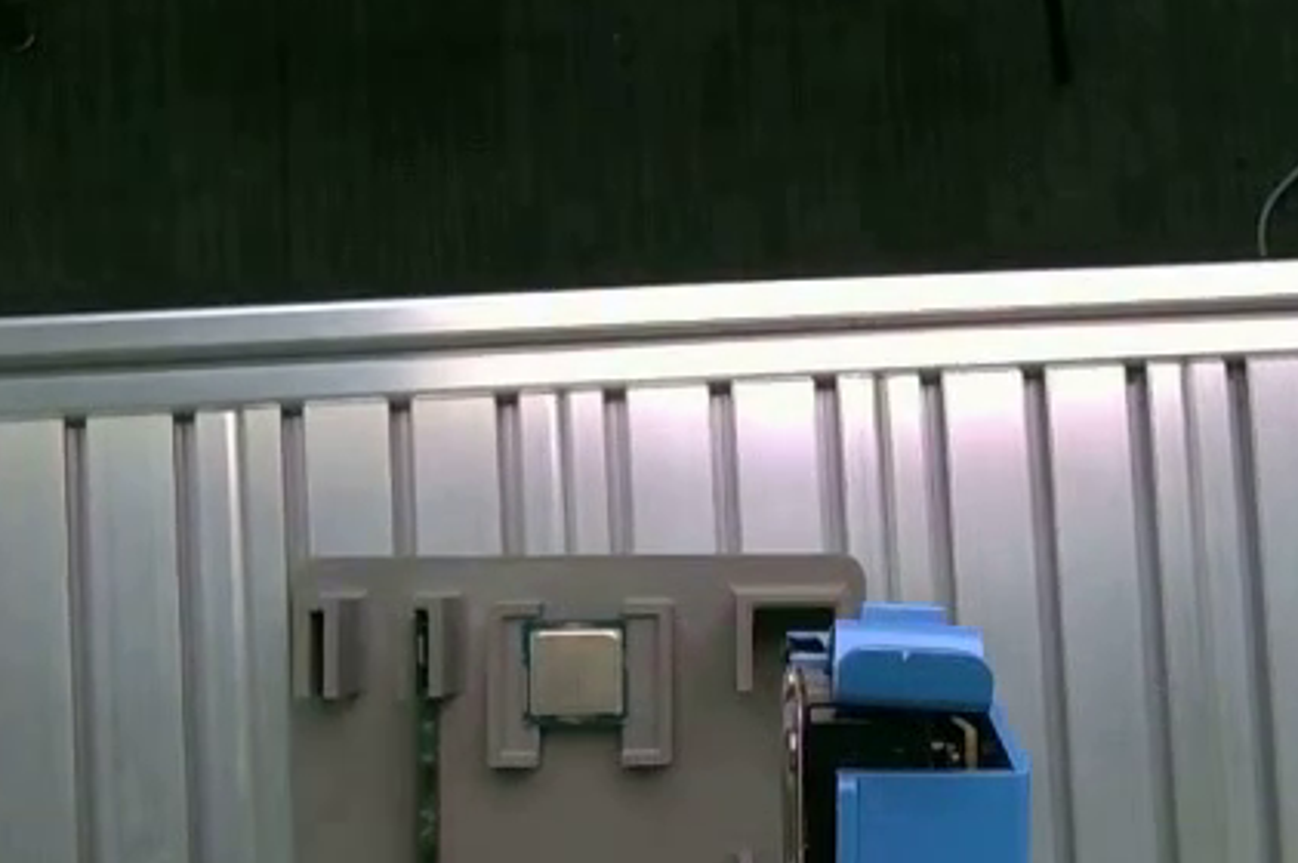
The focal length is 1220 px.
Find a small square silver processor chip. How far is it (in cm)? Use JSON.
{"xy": [575, 658], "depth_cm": 42.5}
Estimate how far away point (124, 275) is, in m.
1.236
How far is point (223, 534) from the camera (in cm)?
44.0
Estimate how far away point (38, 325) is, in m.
0.437
